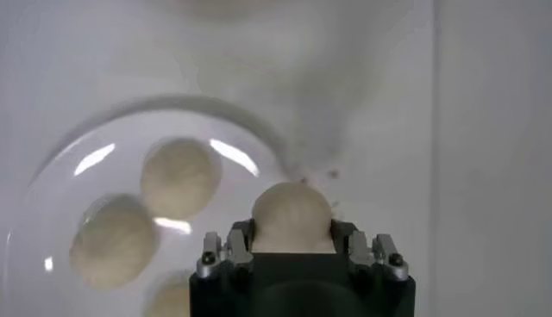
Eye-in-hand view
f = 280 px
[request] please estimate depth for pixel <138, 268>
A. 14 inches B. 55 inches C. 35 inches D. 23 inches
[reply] A. 14 inches
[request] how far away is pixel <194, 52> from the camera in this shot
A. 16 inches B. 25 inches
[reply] A. 16 inches
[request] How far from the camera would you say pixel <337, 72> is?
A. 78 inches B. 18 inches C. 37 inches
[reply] B. 18 inches
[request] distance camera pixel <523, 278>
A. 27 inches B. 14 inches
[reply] B. 14 inches
